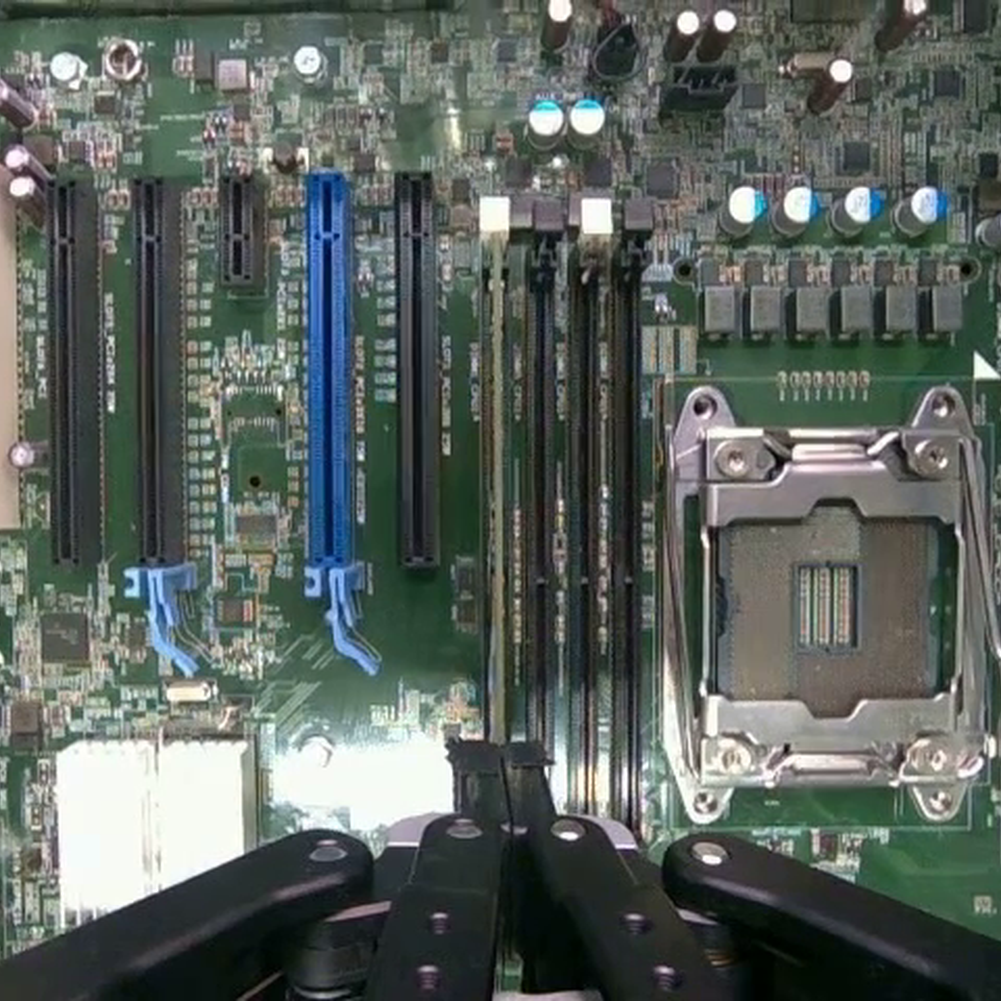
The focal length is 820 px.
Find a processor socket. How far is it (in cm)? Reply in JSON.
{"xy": [831, 637], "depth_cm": 19.3}
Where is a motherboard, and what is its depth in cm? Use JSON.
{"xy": [599, 380], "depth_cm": 19.4}
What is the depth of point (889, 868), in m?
0.196
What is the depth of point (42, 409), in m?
0.198
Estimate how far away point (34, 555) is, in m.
0.199
